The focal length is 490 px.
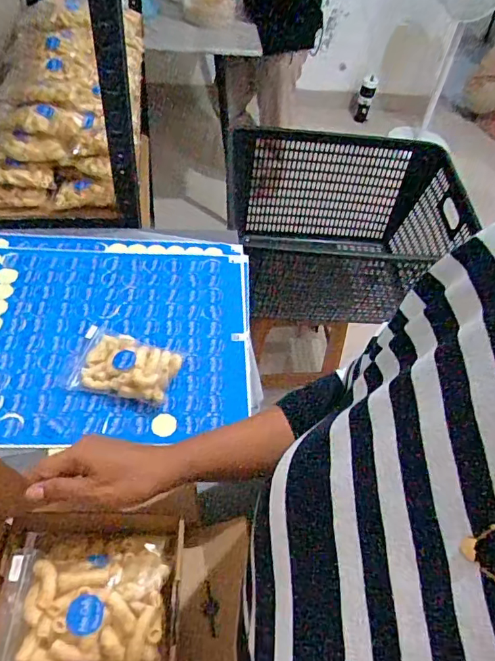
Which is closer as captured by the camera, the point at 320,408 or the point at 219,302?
the point at 320,408

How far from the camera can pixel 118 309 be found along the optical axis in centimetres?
68.4

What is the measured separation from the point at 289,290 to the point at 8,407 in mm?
613

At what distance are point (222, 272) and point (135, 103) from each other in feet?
1.638

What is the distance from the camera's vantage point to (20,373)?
61.1cm

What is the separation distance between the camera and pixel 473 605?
20.8cm

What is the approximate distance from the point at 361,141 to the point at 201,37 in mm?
660

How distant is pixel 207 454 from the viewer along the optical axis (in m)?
0.450

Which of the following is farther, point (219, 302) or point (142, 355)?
point (219, 302)

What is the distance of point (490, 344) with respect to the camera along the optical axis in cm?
24.9

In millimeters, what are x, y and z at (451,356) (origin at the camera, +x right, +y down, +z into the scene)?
(111, 14, 266)

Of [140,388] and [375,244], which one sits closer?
[140,388]

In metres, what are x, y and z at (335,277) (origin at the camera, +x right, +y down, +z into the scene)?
(0.181, -0.108, 1.004)

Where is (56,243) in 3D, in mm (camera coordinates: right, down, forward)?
(-293, -134, 752)

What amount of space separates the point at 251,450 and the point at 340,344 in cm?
94.4

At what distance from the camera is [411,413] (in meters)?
0.267

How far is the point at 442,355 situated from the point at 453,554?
10.1 centimetres

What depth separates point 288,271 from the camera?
98.5 cm

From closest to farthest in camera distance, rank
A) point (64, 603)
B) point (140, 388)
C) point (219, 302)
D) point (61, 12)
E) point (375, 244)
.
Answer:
point (64, 603) < point (140, 388) < point (219, 302) < point (61, 12) < point (375, 244)

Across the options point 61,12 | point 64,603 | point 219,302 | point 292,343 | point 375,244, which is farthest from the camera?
point 292,343

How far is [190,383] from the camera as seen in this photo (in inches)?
24.57

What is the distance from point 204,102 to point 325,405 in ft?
5.816

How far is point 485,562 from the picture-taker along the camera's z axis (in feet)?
0.688
